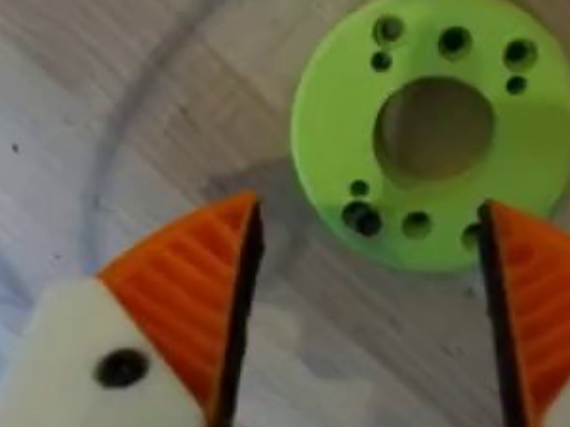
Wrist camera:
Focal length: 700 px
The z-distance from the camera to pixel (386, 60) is 0.205 m.
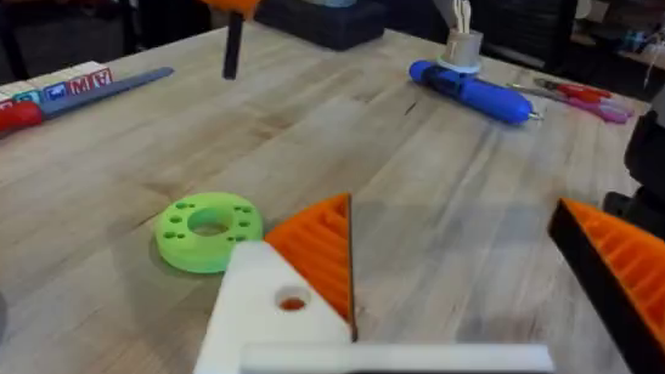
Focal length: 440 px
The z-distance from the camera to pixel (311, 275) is 0.120 m.
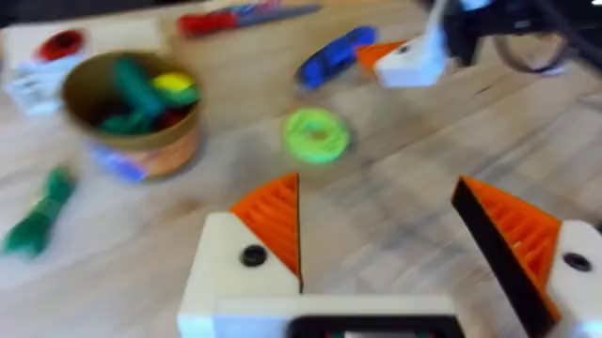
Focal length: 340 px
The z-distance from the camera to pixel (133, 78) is 0.366 m.
